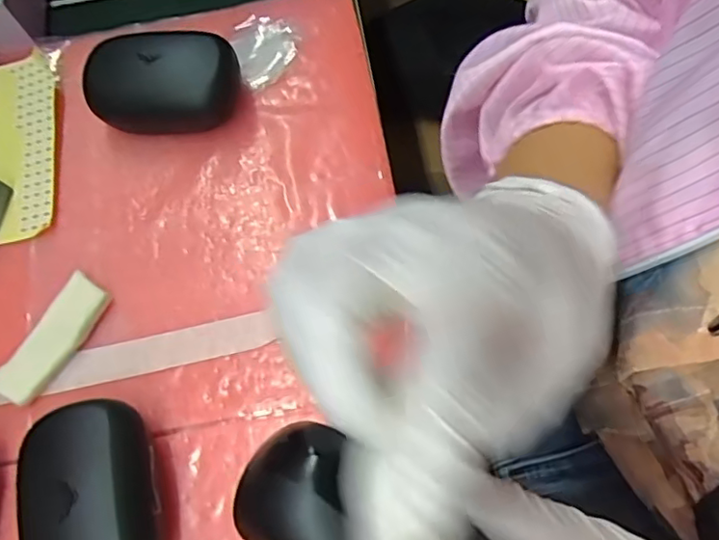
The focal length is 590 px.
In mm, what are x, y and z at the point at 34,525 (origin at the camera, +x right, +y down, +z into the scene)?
(-135, 106, 251)

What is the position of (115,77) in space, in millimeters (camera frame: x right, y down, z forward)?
(-133, -105, 337)

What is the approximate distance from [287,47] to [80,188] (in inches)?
5.81

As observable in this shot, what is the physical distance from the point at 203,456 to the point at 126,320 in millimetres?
84

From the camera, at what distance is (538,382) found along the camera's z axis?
15.6 cm

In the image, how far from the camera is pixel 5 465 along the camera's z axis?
0.297m

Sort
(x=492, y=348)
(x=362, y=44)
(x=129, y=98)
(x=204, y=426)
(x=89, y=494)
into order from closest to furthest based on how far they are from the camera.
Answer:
(x=492, y=348) → (x=89, y=494) → (x=204, y=426) → (x=129, y=98) → (x=362, y=44)

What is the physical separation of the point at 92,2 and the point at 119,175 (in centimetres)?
14.8

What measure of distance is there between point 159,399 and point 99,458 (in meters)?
0.048

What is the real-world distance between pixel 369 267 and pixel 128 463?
17.3 cm

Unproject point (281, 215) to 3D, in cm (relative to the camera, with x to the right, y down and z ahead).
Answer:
(-4.3, -3.0, 33.4)

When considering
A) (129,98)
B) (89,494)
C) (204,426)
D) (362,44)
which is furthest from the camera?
(362,44)

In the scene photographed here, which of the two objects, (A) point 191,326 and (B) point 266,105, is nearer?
(A) point 191,326

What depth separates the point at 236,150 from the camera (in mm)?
356

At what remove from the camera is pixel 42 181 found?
35.1cm

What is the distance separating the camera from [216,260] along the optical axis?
12.92 inches

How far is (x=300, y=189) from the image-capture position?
33.9 cm

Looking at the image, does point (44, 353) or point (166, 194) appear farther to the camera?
point (166, 194)

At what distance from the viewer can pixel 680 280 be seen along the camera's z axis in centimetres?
21.0

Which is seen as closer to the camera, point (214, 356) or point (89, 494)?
point (89, 494)

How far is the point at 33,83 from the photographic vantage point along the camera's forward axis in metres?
0.373

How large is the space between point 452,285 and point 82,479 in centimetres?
19.7

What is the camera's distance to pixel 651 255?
0.226m
